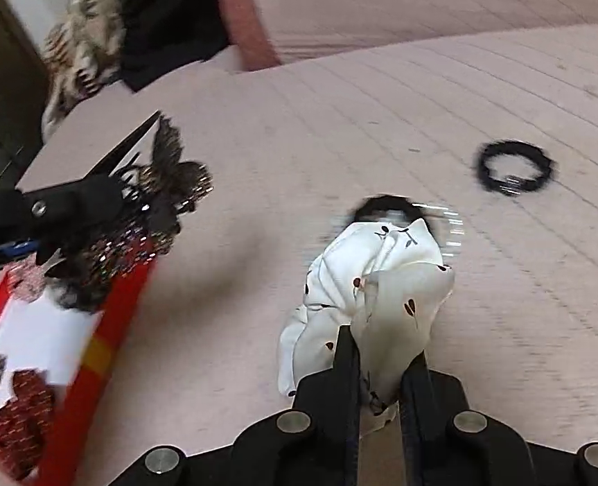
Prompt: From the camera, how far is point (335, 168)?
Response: 14.2 inches.

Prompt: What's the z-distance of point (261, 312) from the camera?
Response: 11.5 inches.

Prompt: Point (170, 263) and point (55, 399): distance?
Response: 6.4 inches.

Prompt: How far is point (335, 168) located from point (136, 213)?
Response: 8.6 inches.

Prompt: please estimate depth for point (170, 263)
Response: 14.6 inches.

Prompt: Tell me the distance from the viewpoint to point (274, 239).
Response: 13.2 inches.

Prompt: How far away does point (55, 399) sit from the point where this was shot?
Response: 11.7 inches.

